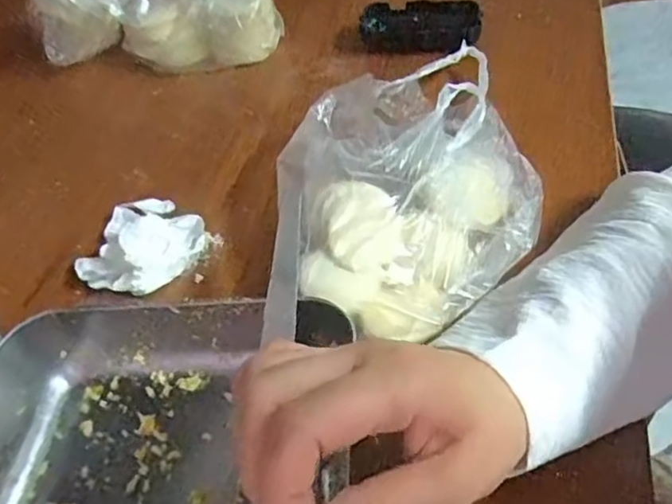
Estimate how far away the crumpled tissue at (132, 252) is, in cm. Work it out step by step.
Edge pixels: (74, 260), (198, 260)
Physical size: about 8.3 cm
Size in pixels = 198 - 74 = 124 px
Focal length: about 610 px
Depth = focal length * physical size / size in pixels = 610 * 8.3 / 124 = 40.8 cm
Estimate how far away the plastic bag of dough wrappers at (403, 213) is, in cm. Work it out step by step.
Edge pixels: (425, 64), (423, 341)
Physical size: about 19.4 cm
Size in pixels = sqrt((425 - 423)^2 + (341 - 64)^2) = 277 px
Depth = focal length * physical size / size in pixels = 610 * 19.4 / 277 = 42.7 cm
